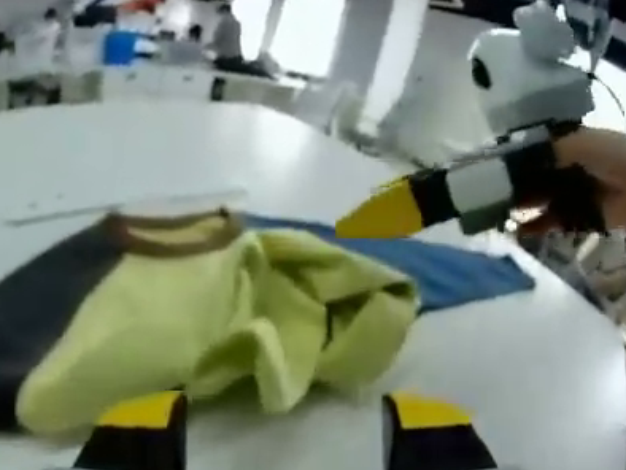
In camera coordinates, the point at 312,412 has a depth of 17.8 cm.
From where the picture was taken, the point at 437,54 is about 422.7 cm away.
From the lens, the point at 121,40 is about 167.4 cm away.
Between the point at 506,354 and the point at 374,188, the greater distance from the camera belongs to the point at 374,188.
